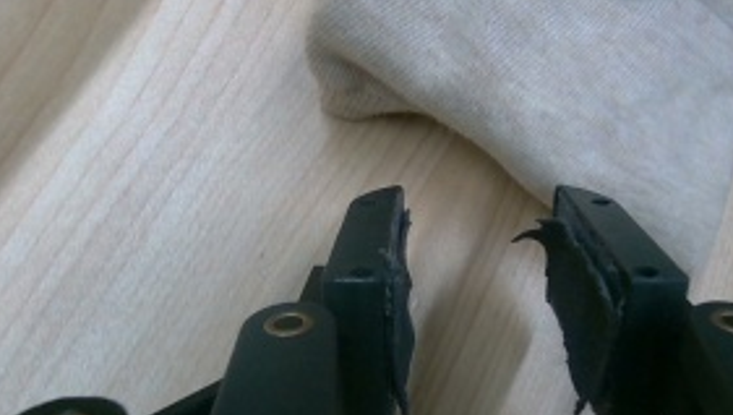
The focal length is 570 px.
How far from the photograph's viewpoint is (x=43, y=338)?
0.362 feet

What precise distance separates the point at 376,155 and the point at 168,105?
4.5 cm

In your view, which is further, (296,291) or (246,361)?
(296,291)

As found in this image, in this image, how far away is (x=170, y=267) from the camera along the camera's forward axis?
0.115 meters

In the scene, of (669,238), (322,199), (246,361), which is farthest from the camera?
(322,199)

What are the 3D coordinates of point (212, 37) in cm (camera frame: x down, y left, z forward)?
(-3.7, 3.3, 13.3)

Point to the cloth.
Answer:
(538,48)

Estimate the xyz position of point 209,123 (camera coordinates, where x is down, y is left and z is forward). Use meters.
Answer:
(-0.017, 0.032, 0.126)

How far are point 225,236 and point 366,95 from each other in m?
0.041

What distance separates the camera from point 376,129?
12.7cm

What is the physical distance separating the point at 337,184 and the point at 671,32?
0.083 meters

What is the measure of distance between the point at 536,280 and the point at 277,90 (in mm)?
70

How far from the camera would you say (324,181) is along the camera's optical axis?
122 millimetres

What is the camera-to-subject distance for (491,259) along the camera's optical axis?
11.7 centimetres

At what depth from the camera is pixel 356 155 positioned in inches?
4.90

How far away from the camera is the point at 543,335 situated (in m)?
0.112

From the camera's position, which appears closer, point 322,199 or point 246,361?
point 246,361

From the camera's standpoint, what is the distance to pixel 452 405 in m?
0.107
